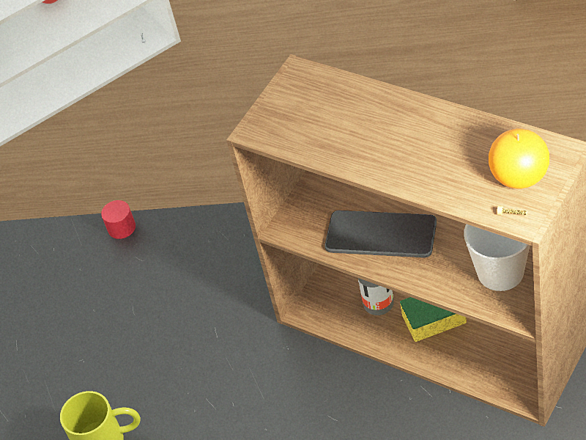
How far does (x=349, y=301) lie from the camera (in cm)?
226.1

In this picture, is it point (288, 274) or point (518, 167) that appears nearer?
point (518, 167)

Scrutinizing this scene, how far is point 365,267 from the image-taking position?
2030 mm

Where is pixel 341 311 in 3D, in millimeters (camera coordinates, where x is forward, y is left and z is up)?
(2251, -78, -145)

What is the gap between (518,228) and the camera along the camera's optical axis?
1.762 m

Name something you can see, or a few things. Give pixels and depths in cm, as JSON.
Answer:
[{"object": "cylinder", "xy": [118, 219], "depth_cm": 239.6}, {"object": "bolt", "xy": [502, 210], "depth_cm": 177.4}]

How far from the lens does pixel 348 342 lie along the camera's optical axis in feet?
7.253

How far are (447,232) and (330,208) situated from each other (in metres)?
0.181

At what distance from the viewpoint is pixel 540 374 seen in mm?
1969

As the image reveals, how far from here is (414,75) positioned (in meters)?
3.638

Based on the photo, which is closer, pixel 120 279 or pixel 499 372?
pixel 499 372

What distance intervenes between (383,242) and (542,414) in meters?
0.340

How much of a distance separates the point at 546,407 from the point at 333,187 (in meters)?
0.451

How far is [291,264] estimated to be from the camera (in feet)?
7.302

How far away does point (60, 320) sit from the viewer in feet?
7.666

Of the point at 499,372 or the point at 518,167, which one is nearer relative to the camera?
the point at 518,167

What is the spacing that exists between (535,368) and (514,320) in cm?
22.3

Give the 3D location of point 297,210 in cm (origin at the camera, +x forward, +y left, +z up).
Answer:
(211.6, -0.6, 1.4)
